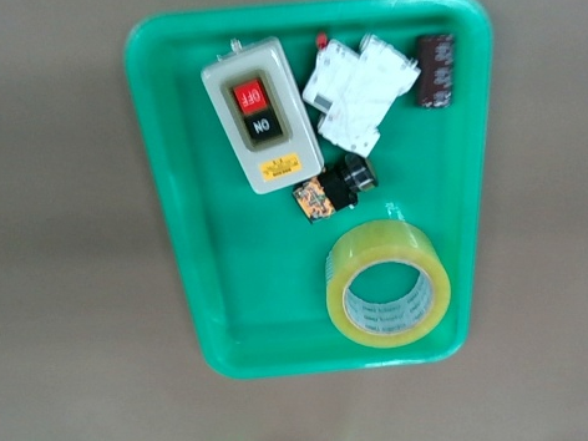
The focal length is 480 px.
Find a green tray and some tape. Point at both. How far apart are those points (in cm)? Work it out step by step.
Green tray: pixel (252, 254), depth ≈ 45.4 cm
Tape: pixel (398, 323), depth ≈ 46.0 cm
Difference in the image plane ≈ 15.2 cm
Depth difference = 46.0 − 45.4 = 0.6 cm
Straight-line distance = √(difference in the image plane² + depth difference²) = √(15.2² + 0.6²) = 15.2 cm
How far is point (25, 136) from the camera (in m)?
0.390
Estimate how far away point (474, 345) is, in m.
0.527
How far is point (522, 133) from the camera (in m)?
0.406
